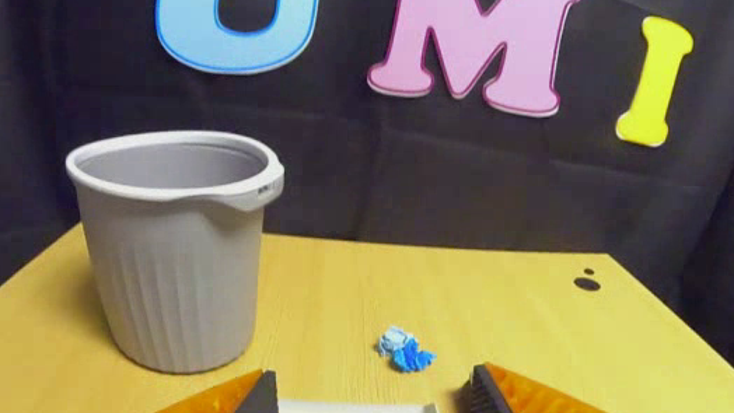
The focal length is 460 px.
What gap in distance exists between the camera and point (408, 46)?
2.154 feet

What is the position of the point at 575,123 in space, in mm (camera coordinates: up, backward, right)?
(163, -722, 370)

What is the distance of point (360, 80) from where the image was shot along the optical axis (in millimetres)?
677

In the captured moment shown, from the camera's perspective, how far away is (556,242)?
832 mm

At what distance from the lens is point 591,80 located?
27.06 inches

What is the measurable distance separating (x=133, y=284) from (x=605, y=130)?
78.1 cm

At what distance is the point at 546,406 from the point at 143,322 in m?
0.37

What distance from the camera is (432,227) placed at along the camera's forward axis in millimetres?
799

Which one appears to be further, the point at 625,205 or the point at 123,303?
the point at 625,205

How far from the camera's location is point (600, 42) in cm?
65.9

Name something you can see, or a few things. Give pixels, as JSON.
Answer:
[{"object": "wooden desk", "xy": [34, 371]}, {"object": "grey ribbed bin", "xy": [174, 252]}]

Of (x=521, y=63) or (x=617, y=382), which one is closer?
(x=617, y=382)

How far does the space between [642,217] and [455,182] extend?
1.423ft

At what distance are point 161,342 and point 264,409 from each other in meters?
0.30

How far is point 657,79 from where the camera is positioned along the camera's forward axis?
688 millimetres

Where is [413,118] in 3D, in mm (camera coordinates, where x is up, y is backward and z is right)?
(162, -709, 76)

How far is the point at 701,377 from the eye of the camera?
456mm
